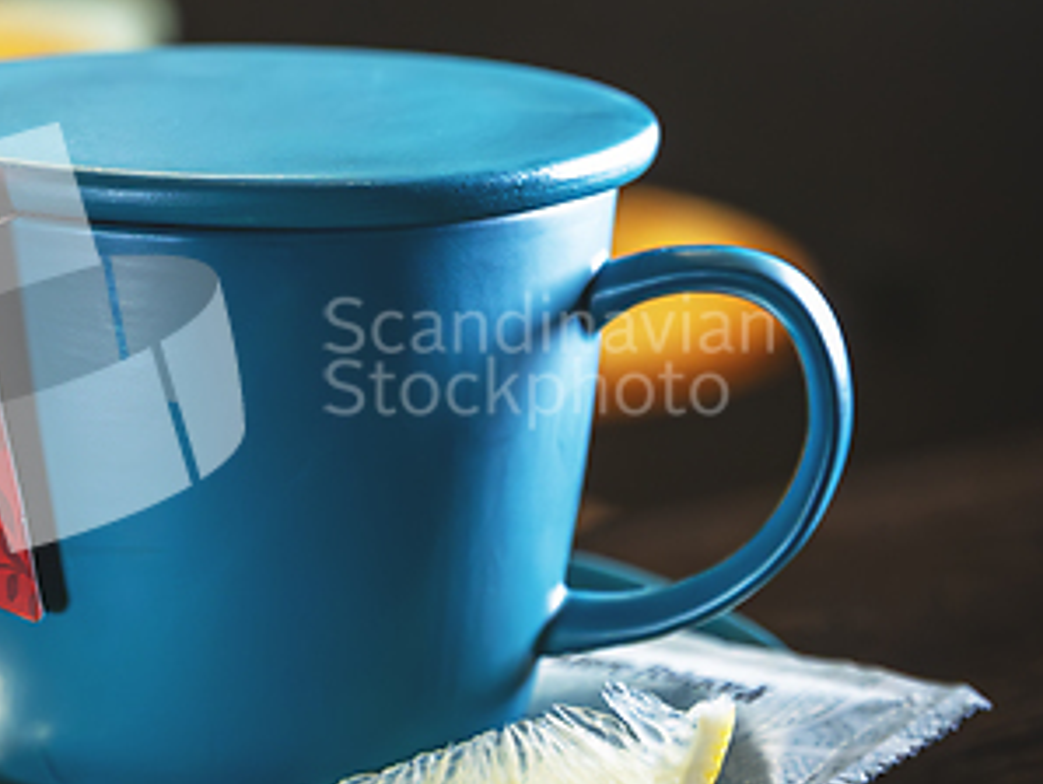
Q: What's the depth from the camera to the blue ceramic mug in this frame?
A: 343 mm
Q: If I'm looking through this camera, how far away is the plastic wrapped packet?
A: 378 mm
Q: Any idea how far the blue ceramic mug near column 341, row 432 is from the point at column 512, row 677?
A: 50 mm
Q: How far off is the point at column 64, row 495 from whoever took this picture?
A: 350 mm
